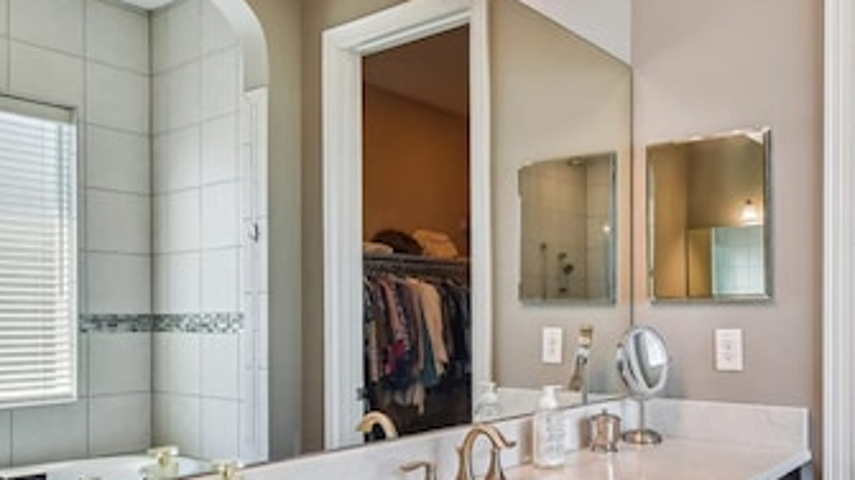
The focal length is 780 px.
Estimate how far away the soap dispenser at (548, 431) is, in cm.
197.2
